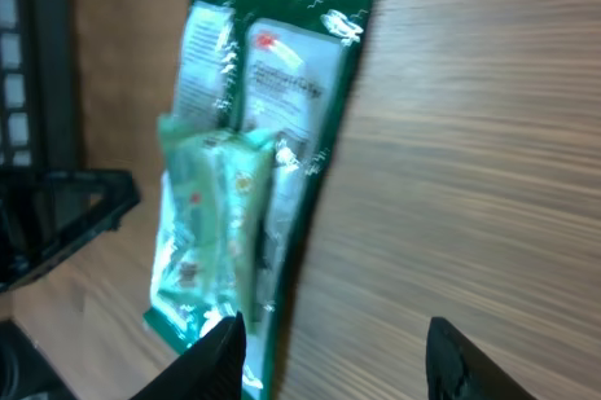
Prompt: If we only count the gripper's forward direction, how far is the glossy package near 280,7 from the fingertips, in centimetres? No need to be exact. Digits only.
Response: 17

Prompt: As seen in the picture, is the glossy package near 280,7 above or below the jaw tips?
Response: above

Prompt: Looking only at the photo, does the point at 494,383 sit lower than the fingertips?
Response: yes

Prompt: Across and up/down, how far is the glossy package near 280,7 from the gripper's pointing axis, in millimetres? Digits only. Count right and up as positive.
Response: [-30, 64]

